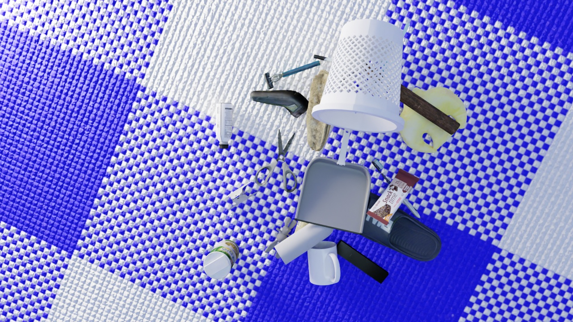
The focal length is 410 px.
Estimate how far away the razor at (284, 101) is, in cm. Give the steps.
Opposite edges: (251, 91), (305, 112)
Real span across the view ≈ 14.2 cm
Span in pixels = √((305 − 251)² + (112 − 91)²) = 58 px
Distance = focal length × real span ÷ span in pixels = 410 × 14.2 ÷ 58 = 100.4 cm
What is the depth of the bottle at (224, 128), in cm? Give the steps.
Opposite edges: (224, 102), (223, 148)
Real span across the view ≈ 11.5 cm
Span in pixels = √((224 − 223)² + (148 − 102)²) = 46 px
Distance = focal length × real span ÷ span in pixels = 410 × 11.5 ÷ 46 = 102.5 cm
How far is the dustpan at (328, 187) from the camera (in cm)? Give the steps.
Opposite edges: (346, 130), (327, 227)
Real span across the view ≈ 24.4 cm
Span in pixels = √((346 − 327)² + (227 − 130)²) = 99 px
Distance = focal length × real span ÷ span in pixels = 410 × 24.4 ÷ 99 = 101.1 cm
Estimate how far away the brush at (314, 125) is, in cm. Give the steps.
Opposite edges: (316, 74), (320, 151)
Real span across the view ≈ 18.3 cm
Span in pixels = √((320 − 316)² + (151 − 74)²) = 77 px
Distance = focal length × real span ÷ span in pixels = 410 × 18.3 ÷ 77 = 97.4 cm
